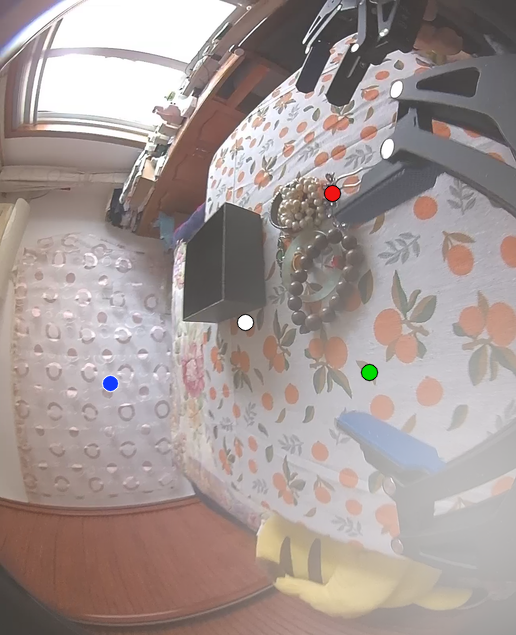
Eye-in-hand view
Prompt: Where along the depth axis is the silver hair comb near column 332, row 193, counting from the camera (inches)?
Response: 8.1 inches.

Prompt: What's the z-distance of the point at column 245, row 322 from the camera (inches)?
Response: 12.3 inches.

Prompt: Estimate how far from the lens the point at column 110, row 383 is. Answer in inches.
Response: 63.3 inches.

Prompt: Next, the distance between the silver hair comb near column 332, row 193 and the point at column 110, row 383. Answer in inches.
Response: 80.5 inches.

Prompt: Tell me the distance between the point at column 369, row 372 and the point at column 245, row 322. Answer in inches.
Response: 7.0 inches.

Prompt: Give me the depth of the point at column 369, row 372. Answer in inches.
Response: 7.0 inches.

